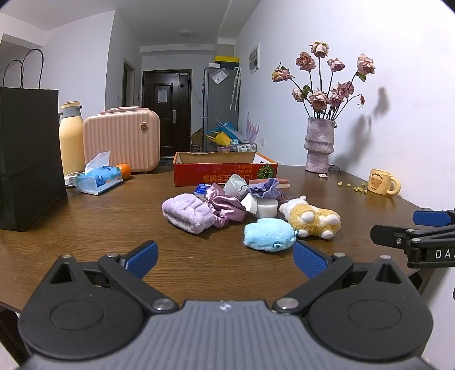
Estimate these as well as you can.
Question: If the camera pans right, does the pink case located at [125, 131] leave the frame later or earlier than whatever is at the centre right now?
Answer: earlier

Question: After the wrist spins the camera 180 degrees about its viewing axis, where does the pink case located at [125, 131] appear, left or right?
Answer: right

